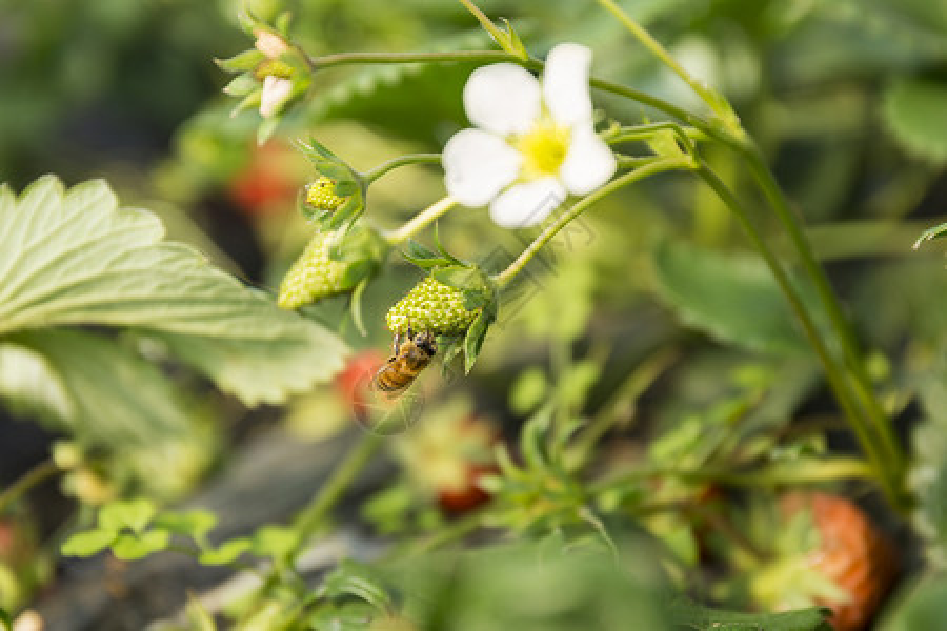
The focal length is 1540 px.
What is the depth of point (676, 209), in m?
0.415
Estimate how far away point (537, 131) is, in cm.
23.8
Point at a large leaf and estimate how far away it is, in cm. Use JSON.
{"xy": [727, 299], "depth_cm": 32.6}
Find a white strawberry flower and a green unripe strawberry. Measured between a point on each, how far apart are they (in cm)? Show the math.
White strawberry flower: pixel (527, 139), depth: about 23.8 cm
Green unripe strawberry: pixel (432, 310), depth: about 23.1 cm
Gap across the image: about 3.0 cm
Depth gap = 23.8 - 23.1 = 0.7 cm
Total distance = sqrt(gap across the image^2 + depth gap^2) = sqrt(3.0^2 + 0.7^2) = 3.1 cm
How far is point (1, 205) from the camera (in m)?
0.265
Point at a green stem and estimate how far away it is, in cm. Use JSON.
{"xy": [819, 345], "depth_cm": 26.2}
